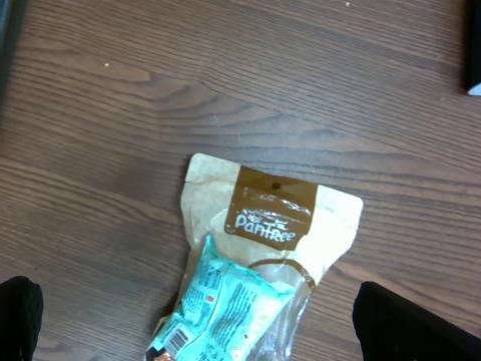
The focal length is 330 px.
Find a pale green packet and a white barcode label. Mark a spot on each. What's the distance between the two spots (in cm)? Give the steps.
Pale green packet: at (223, 316), depth ≈ 26.9 cm
White barcode label: at (176, 339), depth ≈ 28.4 cm
Gap in the image plane ≈ 4.8 cm
Depth gap = 28.4 − 26.9 = 1.5 cm
Straight-line distance = √(gap in the image plane² + depth gap²) = √(4.8² + 1.5²) = 5.0 cm
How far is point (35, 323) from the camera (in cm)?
9.8
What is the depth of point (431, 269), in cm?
31.7
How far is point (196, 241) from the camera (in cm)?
28.9
